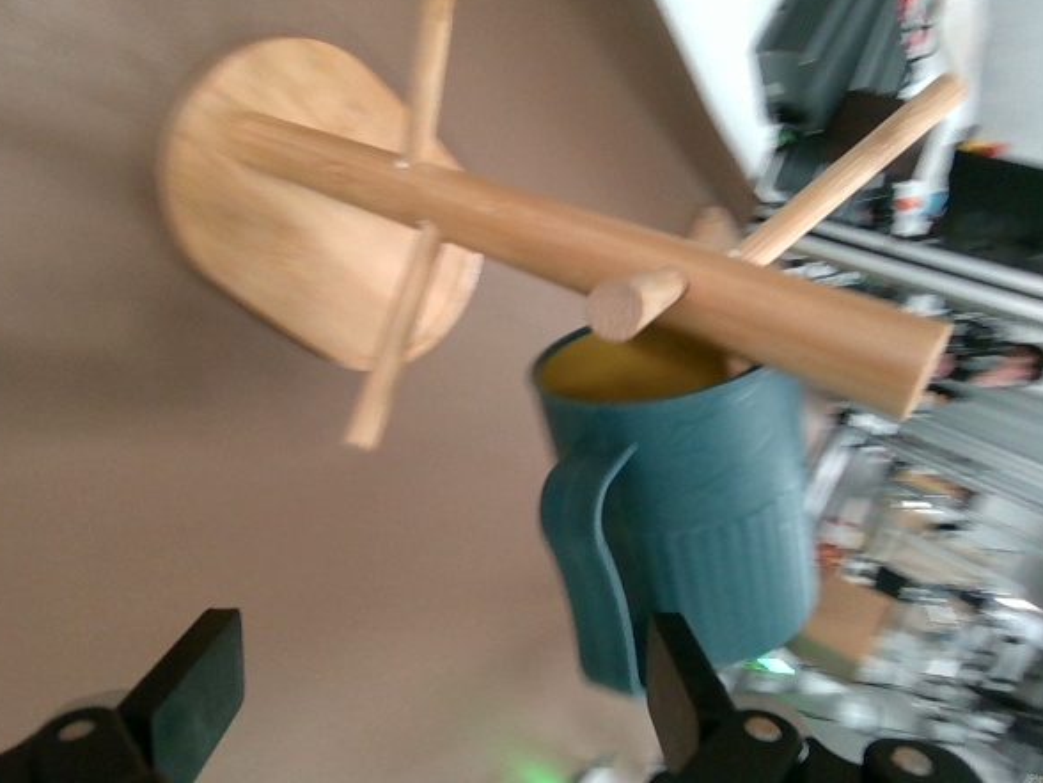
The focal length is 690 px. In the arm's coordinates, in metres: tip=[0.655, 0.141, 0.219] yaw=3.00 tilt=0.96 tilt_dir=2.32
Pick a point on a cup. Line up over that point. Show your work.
Cup: at (673, 498)
Where the gripper would land: (67, 308)
Offset right in the picture ~ 0.064 m
Offset up in the picture ~ 0.008 m (measured parallel to the ground, though from here the point appears below the landing spot)
Picture right, in the arm's axes = (cos(yaw), sin(yaw)) = (cos(3.00), sin(3.00)) = (-0.990, 0.141)
Picture up, in the arm's axes = (-sin(yaw), cos(yaw)) = (-0.141, -0.990)
Move = offset right * picture right + offset up * picture up = 0.064 * (-0.990, 0.141) + 0.008 * (-0.141, -0.990) = (-0.064, 0.001) m
New position = tip + move = (0.655, 0.141) + (-0.064, 0.001) = (0.591, 0.142) m
Length of the move = sqrt((-0.064)**2 + 0.001**2) = 0.064 m
Lined up already (within 0.02 m)? 0.064 >= 0.02, so no
